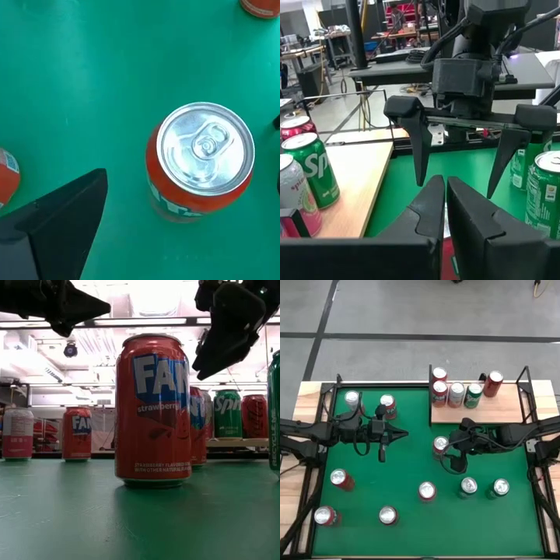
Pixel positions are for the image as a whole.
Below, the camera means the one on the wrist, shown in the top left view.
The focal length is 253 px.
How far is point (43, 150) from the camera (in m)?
0.251
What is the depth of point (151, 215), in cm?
23.6
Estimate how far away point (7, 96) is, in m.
0.270
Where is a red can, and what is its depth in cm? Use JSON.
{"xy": [198, 159], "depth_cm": 13.4}
